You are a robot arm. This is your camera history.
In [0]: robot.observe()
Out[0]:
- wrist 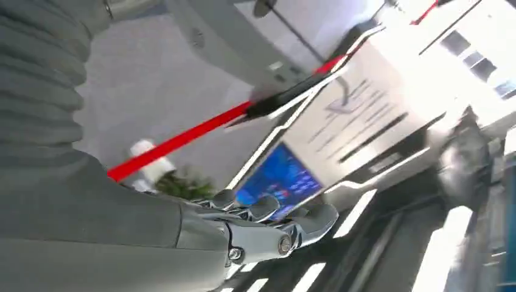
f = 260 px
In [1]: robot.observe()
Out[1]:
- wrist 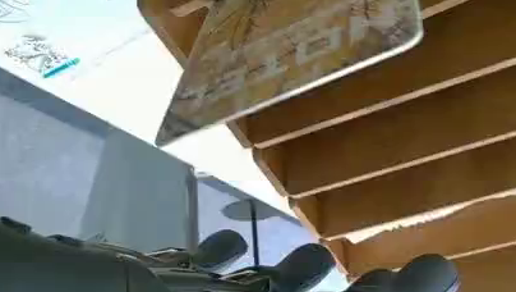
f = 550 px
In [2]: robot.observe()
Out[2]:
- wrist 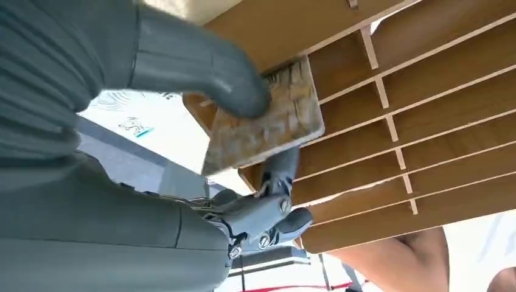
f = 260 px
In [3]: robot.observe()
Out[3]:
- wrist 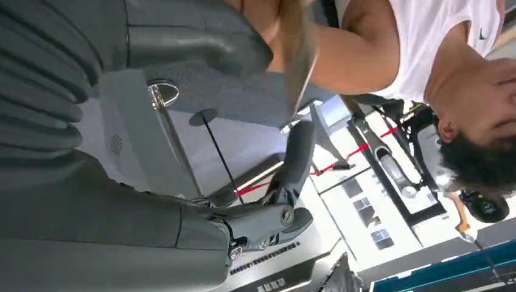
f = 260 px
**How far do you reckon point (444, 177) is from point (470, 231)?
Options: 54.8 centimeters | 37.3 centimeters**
37.3 centimeters

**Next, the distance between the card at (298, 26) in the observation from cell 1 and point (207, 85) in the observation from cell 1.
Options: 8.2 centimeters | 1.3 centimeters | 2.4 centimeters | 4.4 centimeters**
2.4 centimeters

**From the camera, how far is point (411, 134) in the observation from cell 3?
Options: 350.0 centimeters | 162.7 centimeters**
162.7 centimeters

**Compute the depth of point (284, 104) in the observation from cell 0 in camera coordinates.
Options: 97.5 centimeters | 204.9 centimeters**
97.5 centimeters

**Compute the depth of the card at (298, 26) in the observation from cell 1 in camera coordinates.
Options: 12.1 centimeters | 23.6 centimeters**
12.1 centimeters

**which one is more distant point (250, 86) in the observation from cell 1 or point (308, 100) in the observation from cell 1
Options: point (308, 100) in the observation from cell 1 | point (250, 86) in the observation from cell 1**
point (308, 100) in the observation from cell 1

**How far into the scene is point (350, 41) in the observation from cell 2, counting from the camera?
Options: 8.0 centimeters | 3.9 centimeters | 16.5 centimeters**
16.5 centimeters

